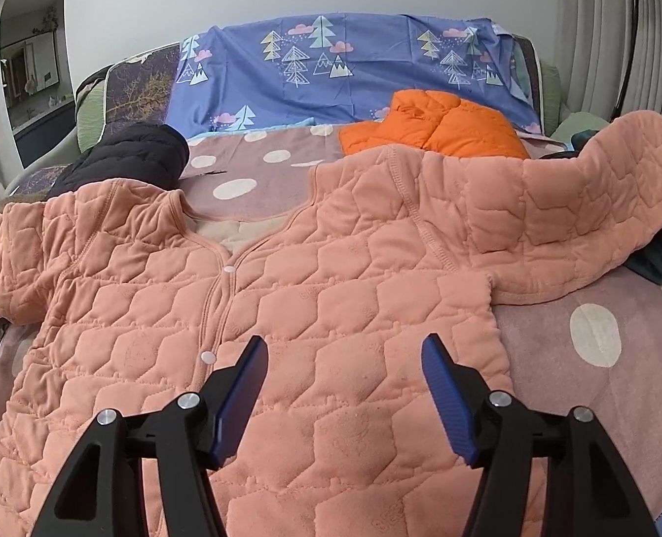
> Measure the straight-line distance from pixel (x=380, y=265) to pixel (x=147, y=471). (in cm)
25.3 centimetres
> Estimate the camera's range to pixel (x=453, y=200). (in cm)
26.1 centimetres
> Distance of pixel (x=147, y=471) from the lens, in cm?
13.9 centimetres
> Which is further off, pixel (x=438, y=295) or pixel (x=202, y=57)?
pixel (x=202, y=57)
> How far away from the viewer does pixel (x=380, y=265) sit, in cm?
27.3 centimetres
